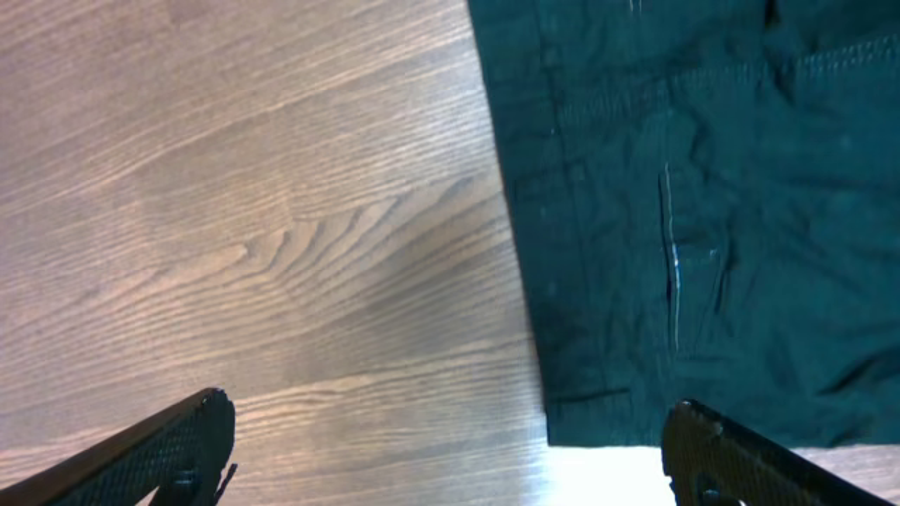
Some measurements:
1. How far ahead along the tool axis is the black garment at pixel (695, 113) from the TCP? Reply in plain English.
About 23.2 cm along the axis.
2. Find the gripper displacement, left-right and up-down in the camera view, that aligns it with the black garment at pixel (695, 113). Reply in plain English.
Move 15.7 cm to the right and 2.5 cm up.
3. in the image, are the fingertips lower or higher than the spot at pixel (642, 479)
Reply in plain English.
The fingertips are higher in the image.
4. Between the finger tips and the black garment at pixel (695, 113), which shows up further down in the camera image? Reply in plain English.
The finger tips are further down in the camera image.
